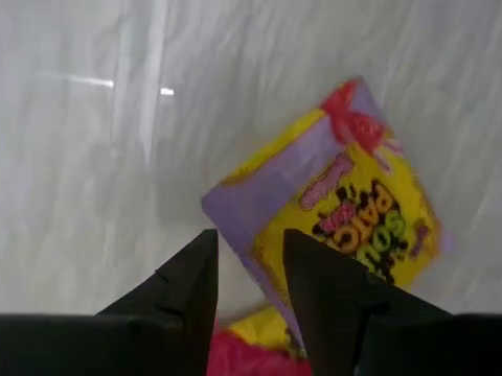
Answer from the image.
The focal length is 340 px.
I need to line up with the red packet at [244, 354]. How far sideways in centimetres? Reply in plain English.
It comes to 0.1 centimetres to the left.
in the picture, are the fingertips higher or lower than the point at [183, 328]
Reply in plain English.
In the picture, the fingertips appear higher than the point at [183, 328].
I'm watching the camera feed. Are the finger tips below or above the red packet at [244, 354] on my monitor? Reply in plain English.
In the shot, the finger tips are above the red packet at [244, 354].
